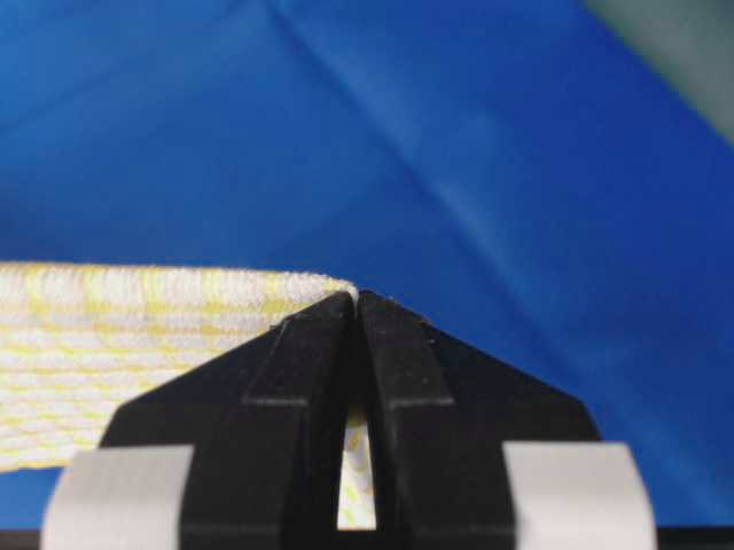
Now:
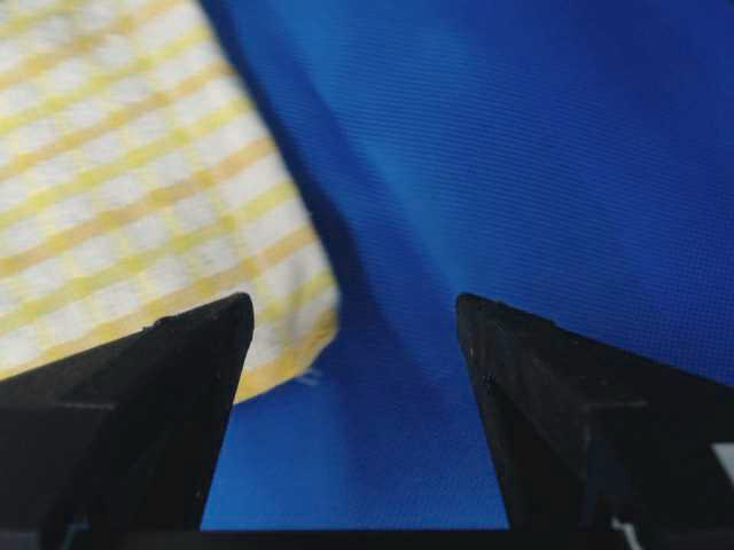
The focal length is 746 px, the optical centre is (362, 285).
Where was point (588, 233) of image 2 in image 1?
[589, 222]
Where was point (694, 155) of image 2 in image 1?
[654, 170]
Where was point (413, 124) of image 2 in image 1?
[470, 170]
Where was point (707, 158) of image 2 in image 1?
[663, 172]
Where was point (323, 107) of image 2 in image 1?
[413, 166]
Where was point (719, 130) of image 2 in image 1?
[670, 154]
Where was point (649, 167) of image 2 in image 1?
[625, 180]
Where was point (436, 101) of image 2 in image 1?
[484, 156]
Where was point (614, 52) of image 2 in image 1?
[596, 117]
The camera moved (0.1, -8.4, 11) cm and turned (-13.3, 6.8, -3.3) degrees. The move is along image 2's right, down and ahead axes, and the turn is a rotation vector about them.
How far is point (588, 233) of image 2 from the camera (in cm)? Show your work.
Match in image 1: (589, 222)
Lens distortion: small
Corrected for the turn = (589, 222) rotated by (13.3, -6.8, 3.3) degrees = (511, 56)
Disparity in y = 56 − 233 = -177 px
Pixels from centre = 56 − 285 = -229 px
Depth = (focal length × move down − pixels from centre × move ahead) / disparity = (746 × (-8.4) − (-229) × 11) / (-177) = (-6266.4 − (-2519)) / (-177) = -3747.4 / (-177) = 21.2 cm
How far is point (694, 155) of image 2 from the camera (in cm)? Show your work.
Match in image 1: (654, 170)
Lens distortion: small
Corrected for the turn = (654, 170) rotated by (13.3, -6.8, 3.3) degrees = (581, 7)
Disparity in y = 7 − 155 = -148 px
Pixels from centre = 7 − 285 = -278 px
Depth = (focal length × move down − pixels from centre × move ahead) / disparity = (746 × (-8.4) − (-278) × 11) / (-148) = (-6266.4 − (-3058)) / (-148) = -3208.4 / (-148) = 21.7 cm
